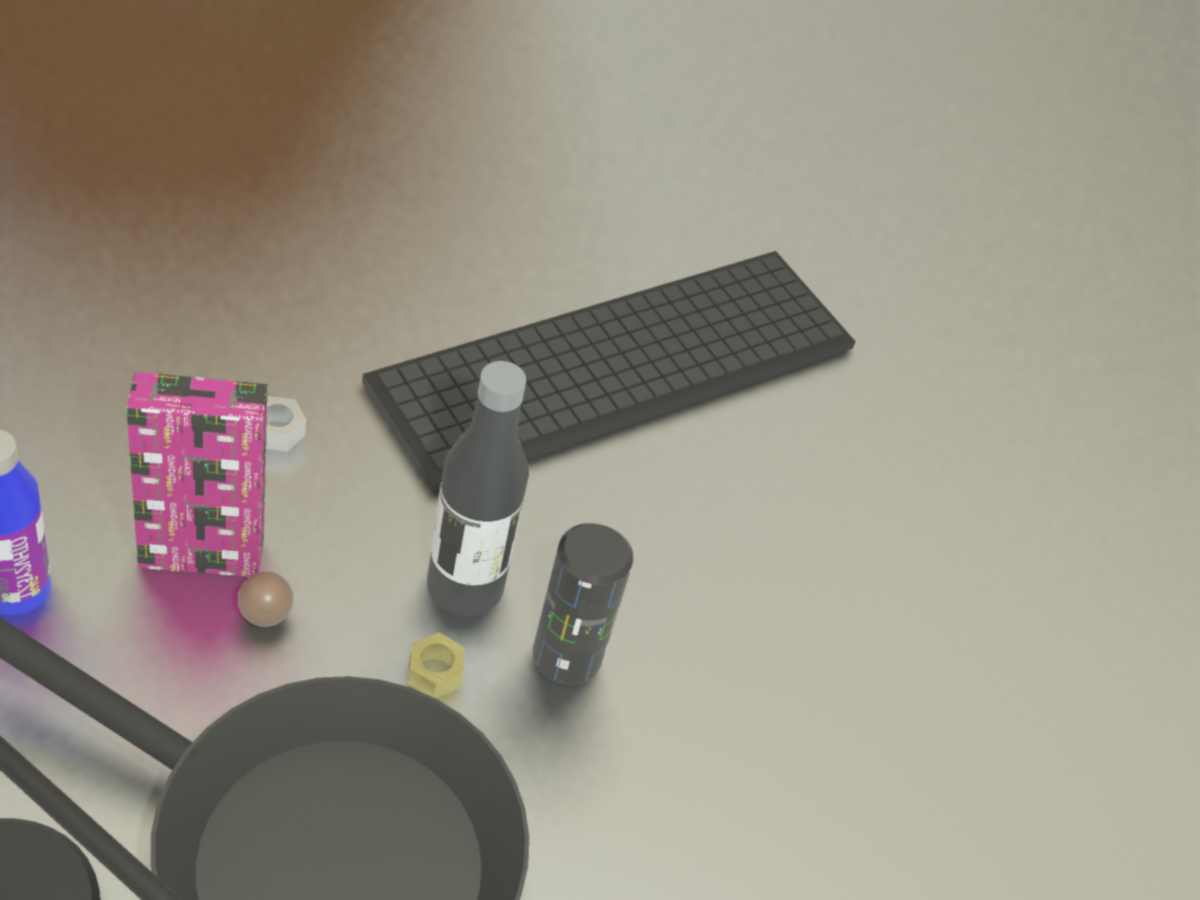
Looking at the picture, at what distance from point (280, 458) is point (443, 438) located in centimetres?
13.1

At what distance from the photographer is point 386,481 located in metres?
1.281

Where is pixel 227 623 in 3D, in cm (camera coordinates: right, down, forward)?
(-27.1, 12.6, 116.9)

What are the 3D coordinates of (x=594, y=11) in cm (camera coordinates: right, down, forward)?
(-0.6, -48.2, 176.4)

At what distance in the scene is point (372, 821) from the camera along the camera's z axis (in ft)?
3.548

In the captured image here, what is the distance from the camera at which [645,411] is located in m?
1.362

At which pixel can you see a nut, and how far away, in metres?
(438, 651), 1.171 metres

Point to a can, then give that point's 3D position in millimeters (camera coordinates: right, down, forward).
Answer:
(582, 602), at (-12, 105, 1103)

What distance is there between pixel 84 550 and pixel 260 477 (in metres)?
0.175

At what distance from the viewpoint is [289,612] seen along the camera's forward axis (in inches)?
45.84

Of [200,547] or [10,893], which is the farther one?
[200,547]

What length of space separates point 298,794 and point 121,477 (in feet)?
1.015

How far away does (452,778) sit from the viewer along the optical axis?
1.106m

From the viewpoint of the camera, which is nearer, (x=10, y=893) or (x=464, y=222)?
(x=10, y=893)

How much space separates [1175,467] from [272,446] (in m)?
0.799

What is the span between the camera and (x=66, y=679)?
104.8 cm

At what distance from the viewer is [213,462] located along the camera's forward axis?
1.099 meters

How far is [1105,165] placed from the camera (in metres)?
1.739

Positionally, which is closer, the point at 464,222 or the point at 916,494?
the point at 916,494
